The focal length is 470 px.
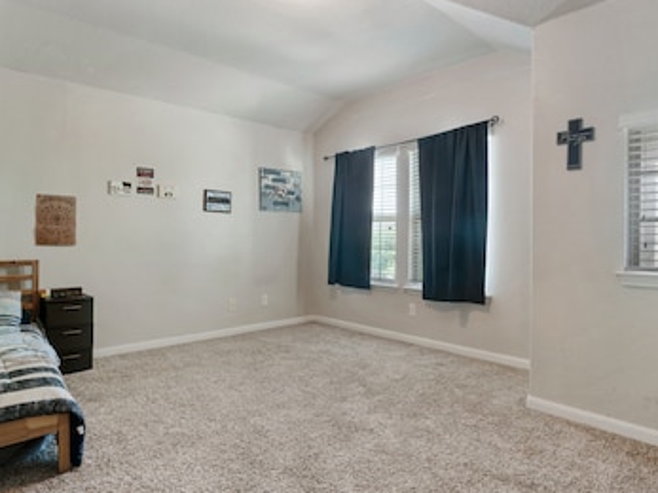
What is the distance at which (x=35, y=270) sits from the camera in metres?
3.83

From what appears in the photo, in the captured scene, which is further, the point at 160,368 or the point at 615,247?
the point at 160,368

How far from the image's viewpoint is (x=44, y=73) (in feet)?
12.6

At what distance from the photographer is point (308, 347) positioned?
14.5 feet

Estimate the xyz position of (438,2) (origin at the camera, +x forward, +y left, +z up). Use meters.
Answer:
(2.88, -0.71, 1.55)

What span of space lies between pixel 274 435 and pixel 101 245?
8.45 ft

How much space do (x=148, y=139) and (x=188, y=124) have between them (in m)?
0.43

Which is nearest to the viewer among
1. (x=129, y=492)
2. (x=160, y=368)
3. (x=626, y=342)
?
(x=129, y=492)

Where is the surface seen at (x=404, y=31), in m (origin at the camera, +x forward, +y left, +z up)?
(3.37, -0.57, 1.60)

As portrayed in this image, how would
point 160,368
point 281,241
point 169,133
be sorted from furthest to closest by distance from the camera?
point 281,241 → point 169,133 → point 160,368

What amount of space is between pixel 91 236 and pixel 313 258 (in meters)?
2.40

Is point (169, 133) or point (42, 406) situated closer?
point (42, 406)

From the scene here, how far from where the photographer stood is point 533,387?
282 cm

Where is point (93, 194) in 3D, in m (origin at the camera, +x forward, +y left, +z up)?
(4.17, 2.01, 0.46)

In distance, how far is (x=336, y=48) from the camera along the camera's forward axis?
3.76 m

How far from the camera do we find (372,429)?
2.61 metres

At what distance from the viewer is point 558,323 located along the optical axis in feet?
8.80

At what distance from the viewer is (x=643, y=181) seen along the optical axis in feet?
7.67

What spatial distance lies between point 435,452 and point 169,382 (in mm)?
2024

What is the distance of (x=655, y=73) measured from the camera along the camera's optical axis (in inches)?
89.1

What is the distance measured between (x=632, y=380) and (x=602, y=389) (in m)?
0.17

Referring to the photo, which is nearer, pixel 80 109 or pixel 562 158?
pixel 562 158

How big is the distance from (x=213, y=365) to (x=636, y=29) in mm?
3665
